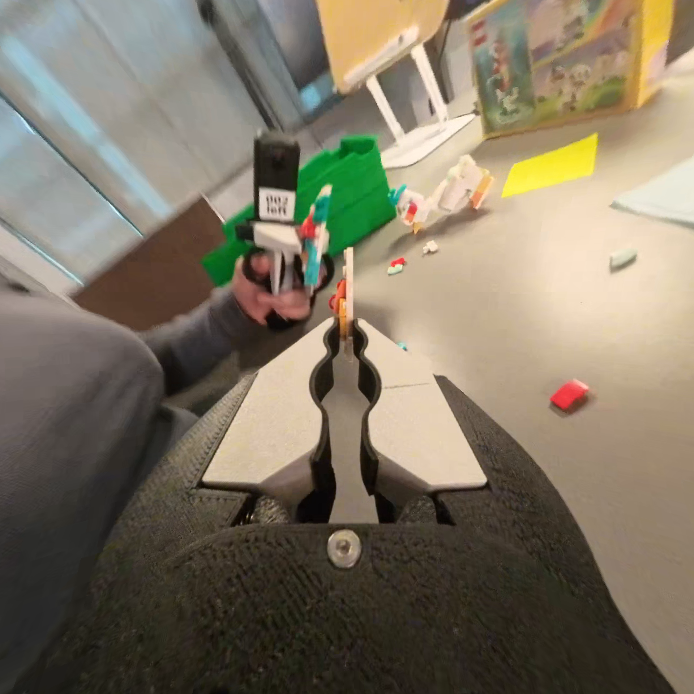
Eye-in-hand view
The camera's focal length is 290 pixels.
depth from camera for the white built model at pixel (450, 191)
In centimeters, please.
31.9
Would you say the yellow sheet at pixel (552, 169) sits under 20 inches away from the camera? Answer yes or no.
Yes
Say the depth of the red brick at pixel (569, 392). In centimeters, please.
15.0
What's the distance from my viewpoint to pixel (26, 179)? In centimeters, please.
220.3
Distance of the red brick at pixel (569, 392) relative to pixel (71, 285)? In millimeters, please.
3556
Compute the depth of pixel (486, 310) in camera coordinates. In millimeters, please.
222
